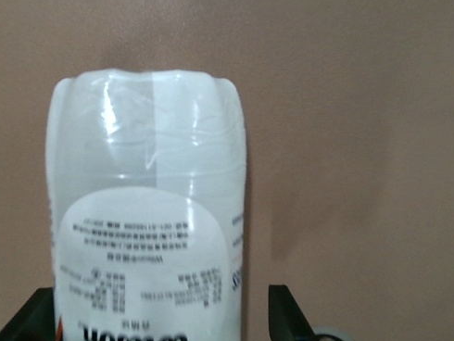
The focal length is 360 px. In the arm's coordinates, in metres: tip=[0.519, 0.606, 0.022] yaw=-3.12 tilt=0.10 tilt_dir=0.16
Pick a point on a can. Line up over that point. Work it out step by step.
Can: at (146, 217)
Going straight down, the gripper lands at: (162, 292)
Offset right in the picture: about 0.001 m
Offset up in the picture: about 0.047 m
Picture right, in the arm's axes = (cos(yaw), sin(yaw)) = (cos(-3.12), sin(-3.12)) = (-1.000, -0.022)
Picture up, in the arm's axes = (-sin(yaw), cos(yaw)) = (0.022, -1.000)
Move = offset right * picture right + offset up * picture up = 0.001 * (-1.000, -0.022) + 0.047 * (0.022, -1.000) = (0.000, -0.047) m
Goal = tip + move = (0.519, 0.606) + (0.000, -0.047) = (0.519, 0.559) m
Length of the move = sqrt(0.000^2 + (-0.047)^2) = 0.047 m
Lined up already (within 0.02 m)? 0.047 >= 0.02, so no
